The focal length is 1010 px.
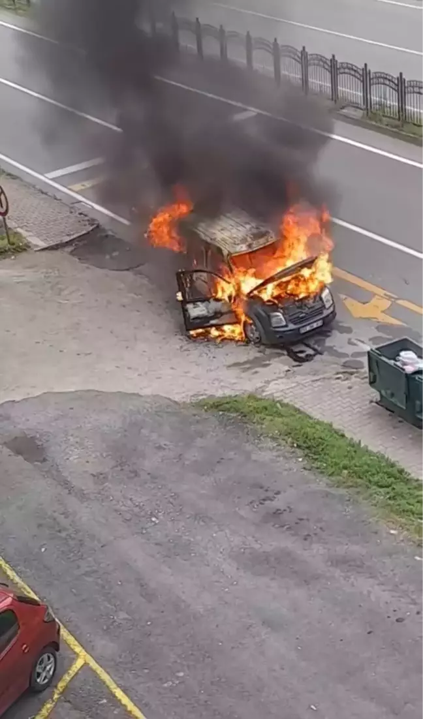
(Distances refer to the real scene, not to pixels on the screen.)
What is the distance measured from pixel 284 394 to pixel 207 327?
2321 mm

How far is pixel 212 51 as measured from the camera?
27922 millimetres

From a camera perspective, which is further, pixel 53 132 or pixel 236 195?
pixel 53 132

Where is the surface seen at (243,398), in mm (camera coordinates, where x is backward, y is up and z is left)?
(-14344, -559, -448)

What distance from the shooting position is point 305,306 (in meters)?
15.8

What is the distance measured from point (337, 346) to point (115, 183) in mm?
8018

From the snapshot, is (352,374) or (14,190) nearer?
(352,374)

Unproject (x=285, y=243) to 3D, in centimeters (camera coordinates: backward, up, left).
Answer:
(-1662, 191, -122)

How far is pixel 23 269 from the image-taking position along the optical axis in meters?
19.3

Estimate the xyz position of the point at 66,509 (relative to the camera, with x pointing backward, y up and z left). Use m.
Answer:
(-12.38, -1.83, 1.77)

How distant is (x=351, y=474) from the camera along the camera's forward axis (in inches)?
494

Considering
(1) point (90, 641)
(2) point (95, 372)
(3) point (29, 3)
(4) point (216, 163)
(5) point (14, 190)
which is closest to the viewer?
(1) point (90, 641)

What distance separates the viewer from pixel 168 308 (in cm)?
1753

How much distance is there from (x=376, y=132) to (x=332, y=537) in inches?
571

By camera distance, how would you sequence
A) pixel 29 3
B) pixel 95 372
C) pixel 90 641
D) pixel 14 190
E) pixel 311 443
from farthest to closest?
pixel 29 3
pixel 14 190
pixel 95 372
pixel 311 443
pixel 90 641

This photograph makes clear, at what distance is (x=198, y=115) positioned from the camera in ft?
68.2

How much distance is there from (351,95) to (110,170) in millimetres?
6989

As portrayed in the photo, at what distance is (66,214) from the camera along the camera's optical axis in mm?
21562

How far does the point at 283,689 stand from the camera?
9.52m

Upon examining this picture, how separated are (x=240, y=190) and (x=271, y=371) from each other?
418 cm

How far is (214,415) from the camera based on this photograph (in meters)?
14.0

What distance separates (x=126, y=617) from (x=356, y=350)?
670cm

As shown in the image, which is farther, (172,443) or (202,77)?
(202,77)
